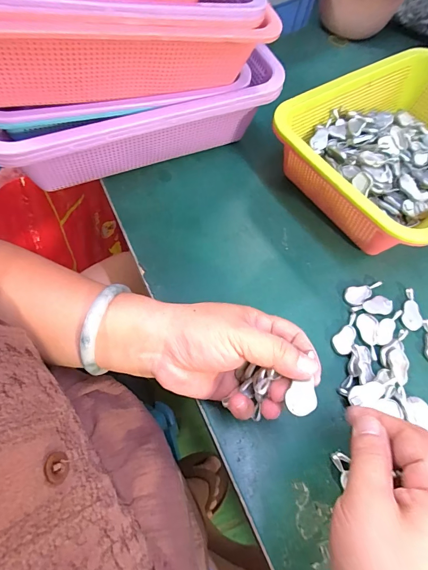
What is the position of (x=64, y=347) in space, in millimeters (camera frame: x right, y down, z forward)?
(-109, 44, 249)

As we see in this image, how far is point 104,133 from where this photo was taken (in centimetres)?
28.9

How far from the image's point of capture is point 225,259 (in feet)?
1.130

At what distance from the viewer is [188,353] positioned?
0.226m

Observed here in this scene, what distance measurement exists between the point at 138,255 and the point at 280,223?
0.515 feet

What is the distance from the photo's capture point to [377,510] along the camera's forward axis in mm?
178

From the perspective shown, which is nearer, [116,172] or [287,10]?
[116,172]

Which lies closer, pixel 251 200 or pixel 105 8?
pixel 105 8

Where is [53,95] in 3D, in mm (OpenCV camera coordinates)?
(-134, -158, 270)

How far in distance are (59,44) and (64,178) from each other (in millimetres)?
137

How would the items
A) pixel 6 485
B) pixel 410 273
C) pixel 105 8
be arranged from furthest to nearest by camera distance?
1. pixel 410 273
2. pixel 105 8
3. pixel 6 485

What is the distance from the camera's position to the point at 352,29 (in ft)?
1.759

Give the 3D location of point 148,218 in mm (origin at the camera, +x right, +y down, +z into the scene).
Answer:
(-70, -72, 358)

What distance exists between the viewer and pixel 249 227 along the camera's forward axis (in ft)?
1.212

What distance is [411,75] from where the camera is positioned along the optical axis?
1.380ft

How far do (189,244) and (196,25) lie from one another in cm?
18.6

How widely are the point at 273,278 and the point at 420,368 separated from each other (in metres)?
0.148

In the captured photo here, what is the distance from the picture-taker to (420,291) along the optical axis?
0.348 m

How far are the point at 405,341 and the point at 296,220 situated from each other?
0.514 ft

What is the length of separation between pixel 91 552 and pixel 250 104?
35.7cm

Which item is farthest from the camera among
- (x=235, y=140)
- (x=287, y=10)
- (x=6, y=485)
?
(x=287, y=10)

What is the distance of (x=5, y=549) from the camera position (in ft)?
0.431

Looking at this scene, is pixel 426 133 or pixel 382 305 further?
pixel 426 133
